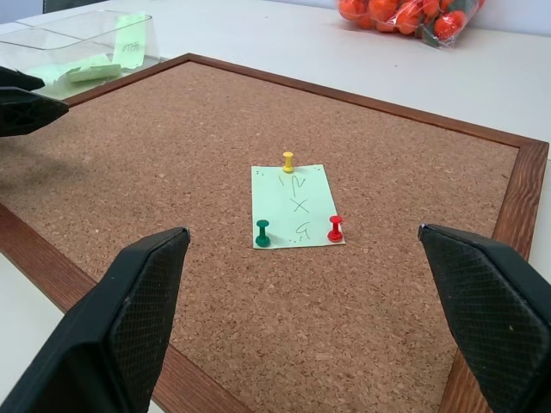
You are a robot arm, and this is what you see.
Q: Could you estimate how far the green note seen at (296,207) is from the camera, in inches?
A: Estimated at 8.1 in.
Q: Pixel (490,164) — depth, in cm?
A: Somewhere near 24.2 cm.
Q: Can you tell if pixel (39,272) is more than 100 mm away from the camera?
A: yes
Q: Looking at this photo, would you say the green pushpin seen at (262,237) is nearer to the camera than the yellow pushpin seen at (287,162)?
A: yes
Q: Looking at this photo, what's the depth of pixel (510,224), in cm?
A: 19.3 cm from the camera.
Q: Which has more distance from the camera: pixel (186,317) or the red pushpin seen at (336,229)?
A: It would be the red pushpin seen at (336,229).
